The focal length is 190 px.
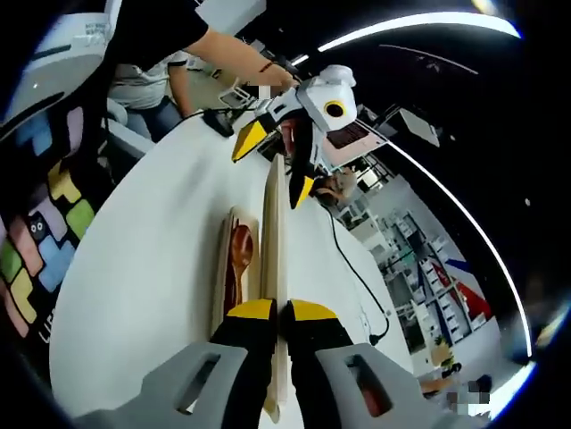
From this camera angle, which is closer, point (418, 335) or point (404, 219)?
point (418, 335)

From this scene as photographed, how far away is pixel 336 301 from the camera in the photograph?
15.23 inches

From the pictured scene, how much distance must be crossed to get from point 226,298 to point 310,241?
1.056ft

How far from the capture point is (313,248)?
46.6 centimetres

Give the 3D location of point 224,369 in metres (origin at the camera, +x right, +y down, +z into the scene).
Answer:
(-0.020, 0.052, 0.044)

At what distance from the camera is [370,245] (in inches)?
124.60

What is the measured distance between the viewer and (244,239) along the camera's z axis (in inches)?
9.58

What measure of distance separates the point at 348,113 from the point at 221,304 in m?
0.274

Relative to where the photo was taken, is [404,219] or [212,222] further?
[404,219]

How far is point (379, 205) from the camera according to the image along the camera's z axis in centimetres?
524.1

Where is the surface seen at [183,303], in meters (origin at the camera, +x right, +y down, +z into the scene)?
(-0.098, 0.087, 0.150)

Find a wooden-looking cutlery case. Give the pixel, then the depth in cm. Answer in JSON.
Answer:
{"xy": [220, 268], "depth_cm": 20.2}

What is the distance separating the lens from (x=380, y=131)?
1.596 meters

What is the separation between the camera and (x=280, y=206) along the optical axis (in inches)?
6.32

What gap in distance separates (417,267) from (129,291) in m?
5.187

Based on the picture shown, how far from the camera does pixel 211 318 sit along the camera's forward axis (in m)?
0.162

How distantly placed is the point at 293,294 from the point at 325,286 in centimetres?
12.7

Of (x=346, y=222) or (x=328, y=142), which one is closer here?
(x=328, y=142)
